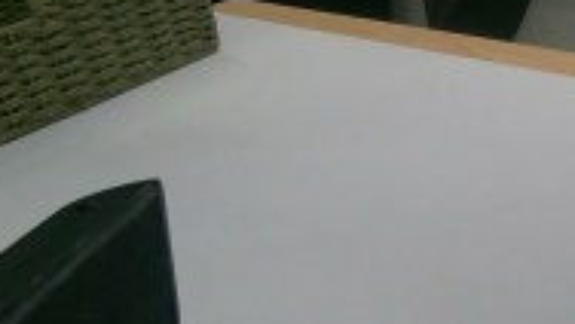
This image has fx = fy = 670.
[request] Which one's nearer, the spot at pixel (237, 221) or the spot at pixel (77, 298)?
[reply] spot at pixel (77, 298)
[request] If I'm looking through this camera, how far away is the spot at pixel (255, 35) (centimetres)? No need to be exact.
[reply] 63
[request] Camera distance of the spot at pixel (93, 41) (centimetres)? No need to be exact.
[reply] 53
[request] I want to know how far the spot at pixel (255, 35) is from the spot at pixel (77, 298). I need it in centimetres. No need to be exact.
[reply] 58
